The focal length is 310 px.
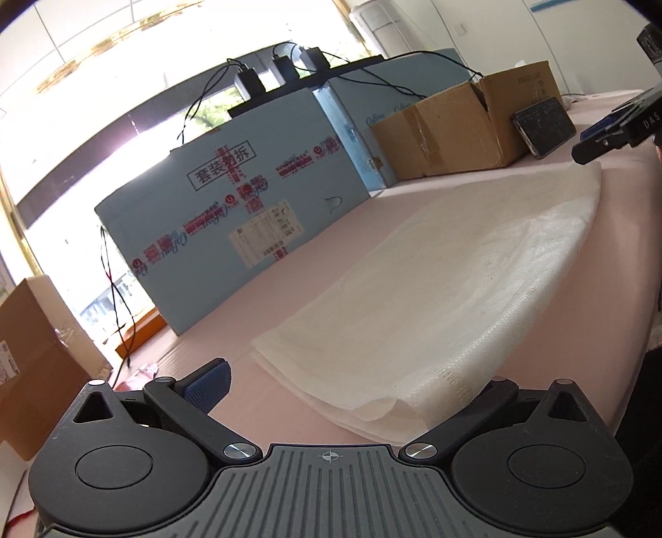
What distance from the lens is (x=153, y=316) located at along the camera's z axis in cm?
64.5

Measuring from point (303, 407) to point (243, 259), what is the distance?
0.39 metres

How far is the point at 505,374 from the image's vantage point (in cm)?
13.1

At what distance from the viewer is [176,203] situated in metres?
0.47

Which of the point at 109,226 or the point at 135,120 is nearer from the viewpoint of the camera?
the point at 109,226

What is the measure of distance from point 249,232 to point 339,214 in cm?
18.3

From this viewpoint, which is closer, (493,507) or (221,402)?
(493,507)

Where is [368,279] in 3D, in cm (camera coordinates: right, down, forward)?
(3.5, -0.6, 29.8)

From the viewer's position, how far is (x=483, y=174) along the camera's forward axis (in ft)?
1.34

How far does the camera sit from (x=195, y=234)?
1.601 feet

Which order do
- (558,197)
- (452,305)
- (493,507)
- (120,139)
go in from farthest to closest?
(120,139), (558,197), (452,305), (493,507)

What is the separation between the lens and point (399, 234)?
358 mm

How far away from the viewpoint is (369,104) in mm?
595

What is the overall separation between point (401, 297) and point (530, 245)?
11.1 centimetres

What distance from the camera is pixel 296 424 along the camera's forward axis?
0.18 meters

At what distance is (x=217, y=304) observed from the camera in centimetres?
51.7

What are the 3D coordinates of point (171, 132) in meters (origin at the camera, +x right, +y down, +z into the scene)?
(-1.574, -1.506, 2.459)

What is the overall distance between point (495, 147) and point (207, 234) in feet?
1.58

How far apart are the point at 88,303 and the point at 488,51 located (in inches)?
144.02

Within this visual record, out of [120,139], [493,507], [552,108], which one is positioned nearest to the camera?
[493,507]

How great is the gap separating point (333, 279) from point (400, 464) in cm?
30.2

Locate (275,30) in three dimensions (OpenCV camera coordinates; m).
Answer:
(-0.657, -2.984, 2.643)

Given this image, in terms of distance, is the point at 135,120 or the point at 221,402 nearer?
the point at 221,402
